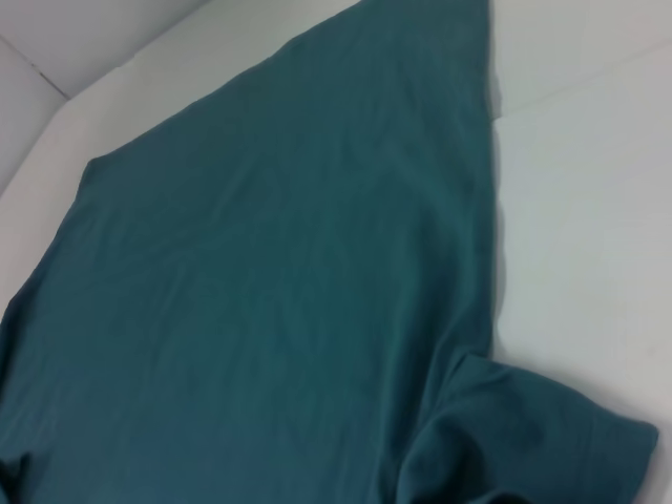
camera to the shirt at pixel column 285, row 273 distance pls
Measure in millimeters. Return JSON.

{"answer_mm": 401}

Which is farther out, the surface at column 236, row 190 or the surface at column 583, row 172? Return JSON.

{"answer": "surface at column 236, row 190"}

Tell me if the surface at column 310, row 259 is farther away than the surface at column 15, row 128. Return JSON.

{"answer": false}

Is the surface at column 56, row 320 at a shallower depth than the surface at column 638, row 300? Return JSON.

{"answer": false}

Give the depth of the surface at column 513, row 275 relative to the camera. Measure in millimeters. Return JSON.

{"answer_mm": 290}

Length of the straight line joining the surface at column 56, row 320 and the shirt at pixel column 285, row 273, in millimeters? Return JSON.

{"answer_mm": 284}

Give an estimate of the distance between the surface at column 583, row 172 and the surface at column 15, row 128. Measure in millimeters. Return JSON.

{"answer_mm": 1041}

